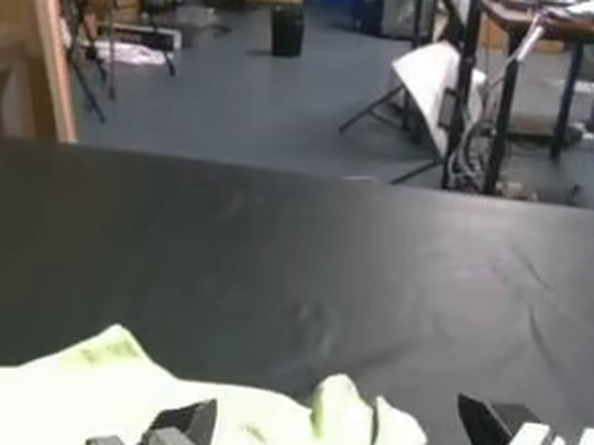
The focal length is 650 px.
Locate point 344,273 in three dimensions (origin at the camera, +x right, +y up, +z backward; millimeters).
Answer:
(30, -33, -414)

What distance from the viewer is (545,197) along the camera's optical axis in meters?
2.695

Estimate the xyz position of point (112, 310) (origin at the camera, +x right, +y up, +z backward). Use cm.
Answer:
(-10.4, -5.0, -36.4)

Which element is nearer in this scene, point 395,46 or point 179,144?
point 179,144

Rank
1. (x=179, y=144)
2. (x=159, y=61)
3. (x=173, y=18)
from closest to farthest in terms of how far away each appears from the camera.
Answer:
(x=179, y=144)
(x=159, y=61)
(x=173, y=18)

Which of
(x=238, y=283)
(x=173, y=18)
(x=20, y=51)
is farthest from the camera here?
(x=173, y=18)

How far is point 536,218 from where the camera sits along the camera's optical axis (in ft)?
1.656

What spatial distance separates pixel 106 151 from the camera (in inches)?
23.26

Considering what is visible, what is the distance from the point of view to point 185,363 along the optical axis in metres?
0.324

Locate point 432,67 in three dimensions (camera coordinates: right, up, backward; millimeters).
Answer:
(672, 764, -3238)

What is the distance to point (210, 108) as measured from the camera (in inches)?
145.35

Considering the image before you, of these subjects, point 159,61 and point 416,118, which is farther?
point 159,61

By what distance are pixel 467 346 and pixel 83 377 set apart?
19.9cm

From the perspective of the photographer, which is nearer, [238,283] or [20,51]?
[238,283]

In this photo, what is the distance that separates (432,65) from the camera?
3.245 meters

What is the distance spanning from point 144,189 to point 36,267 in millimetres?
136

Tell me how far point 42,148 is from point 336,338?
373mm

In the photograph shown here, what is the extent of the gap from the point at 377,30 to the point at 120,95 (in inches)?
130.43

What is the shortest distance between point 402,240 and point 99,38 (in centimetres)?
482.2

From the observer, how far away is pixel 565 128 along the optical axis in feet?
10.473

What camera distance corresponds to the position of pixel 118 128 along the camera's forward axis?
3.302m

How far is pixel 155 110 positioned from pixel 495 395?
11.354 ft

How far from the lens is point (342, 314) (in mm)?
371
